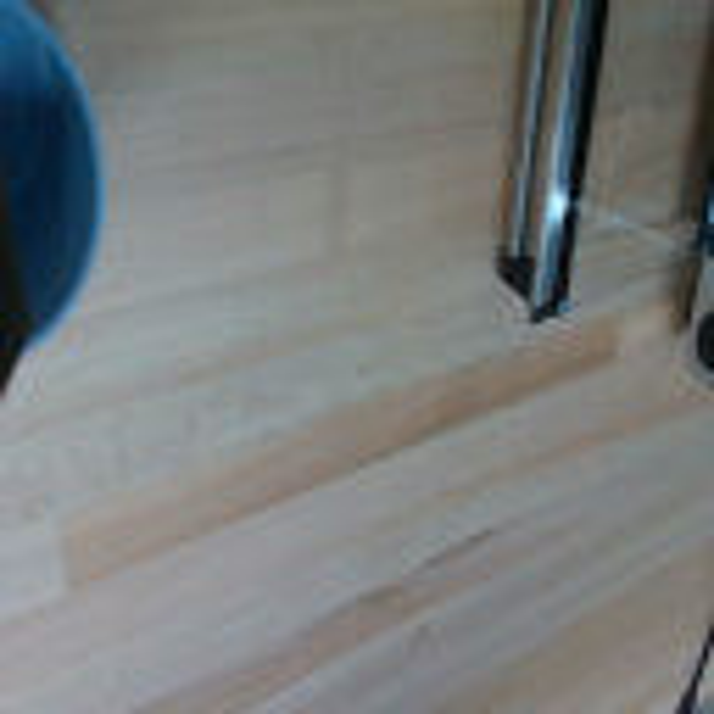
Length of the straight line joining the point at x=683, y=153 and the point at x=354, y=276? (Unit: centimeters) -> Just about 26.8 centimetres.
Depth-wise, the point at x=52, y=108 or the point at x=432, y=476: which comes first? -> I'd say the point at x=52, y=108.
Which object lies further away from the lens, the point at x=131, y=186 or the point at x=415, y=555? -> The farther one is the point at x=415, y=555.
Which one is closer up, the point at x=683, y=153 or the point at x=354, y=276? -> The point at x=354, y=276 is in front.
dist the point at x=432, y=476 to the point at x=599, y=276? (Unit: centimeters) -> Around 16.2 centimetres.
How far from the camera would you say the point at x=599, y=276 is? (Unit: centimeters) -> Looks like 49.3 centimetres.
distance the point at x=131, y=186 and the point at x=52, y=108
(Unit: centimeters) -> I'd say 4.1 centimetres.
